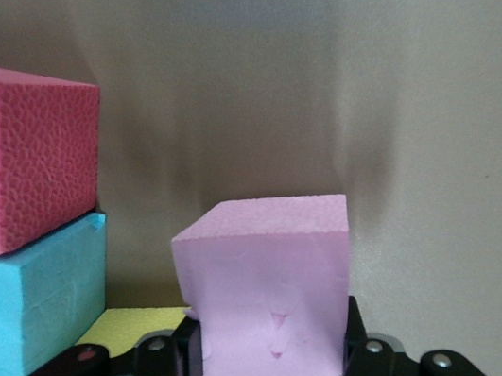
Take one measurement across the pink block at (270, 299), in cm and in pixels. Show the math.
Real size ~ 5.4 cm
Opposite edges: (188, 303), (346, 296)
Apparent size = sqrt((346 - 188)**2 + (303 - 296)**2) = 158 px
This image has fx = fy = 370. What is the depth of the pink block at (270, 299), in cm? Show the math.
Depth = focal length * real size / apparent size = 370 * 5.4 / 158 = 12.6 cm
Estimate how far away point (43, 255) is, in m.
0.143
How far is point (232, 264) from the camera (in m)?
0.119
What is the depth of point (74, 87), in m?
0.153
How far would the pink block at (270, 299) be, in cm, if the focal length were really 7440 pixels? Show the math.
Depth = focal length * real size / apparent size = 7440 * 5.4 / 158 = 254.3 cm
